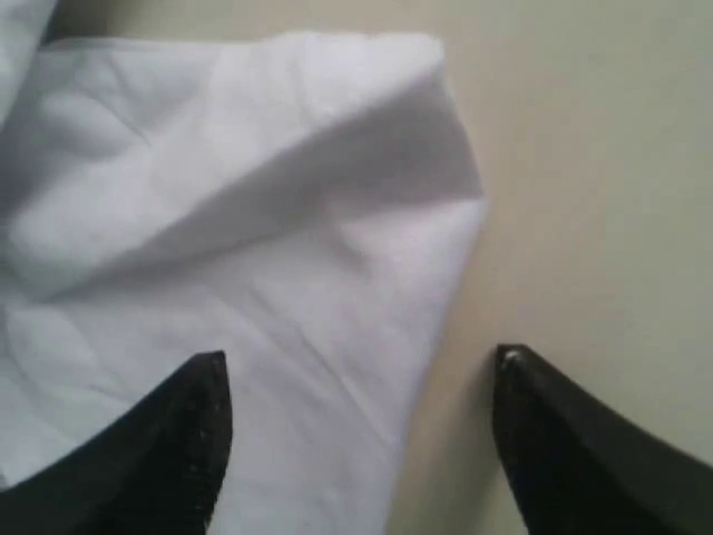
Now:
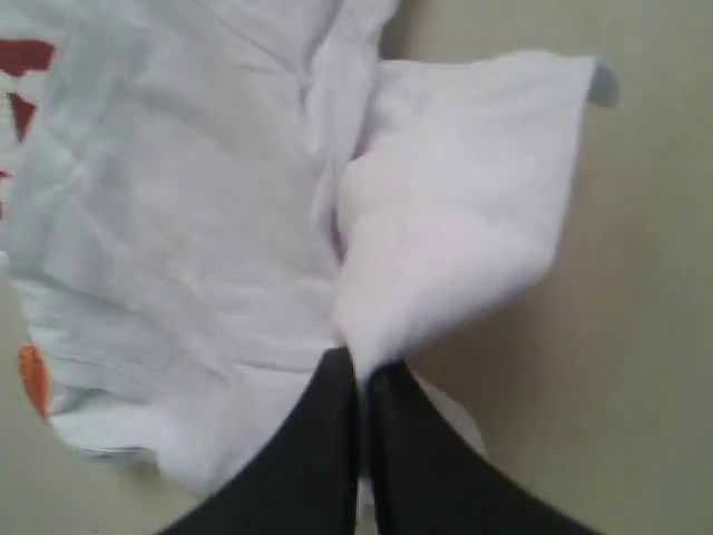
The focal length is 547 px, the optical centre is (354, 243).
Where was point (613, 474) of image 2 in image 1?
out of view
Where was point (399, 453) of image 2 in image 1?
on the gripper
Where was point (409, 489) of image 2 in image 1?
on the gripper
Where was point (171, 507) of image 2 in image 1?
out of view
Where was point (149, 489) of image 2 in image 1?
out of view
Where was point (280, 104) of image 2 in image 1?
out of view
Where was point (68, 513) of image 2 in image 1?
out of view
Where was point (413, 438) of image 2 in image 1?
on the gripper
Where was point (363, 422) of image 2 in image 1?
on the gripper
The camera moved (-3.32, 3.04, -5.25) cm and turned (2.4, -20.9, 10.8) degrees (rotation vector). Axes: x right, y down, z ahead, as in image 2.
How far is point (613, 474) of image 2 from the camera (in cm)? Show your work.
Same point in image 1: out of view, so can't triangulate
Depth by eye ≈ 20.6 cm
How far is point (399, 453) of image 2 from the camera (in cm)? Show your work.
Same point in image 1: it moves with the camera, so can't triangulate
Depth by eye ≈ 7.6 cm
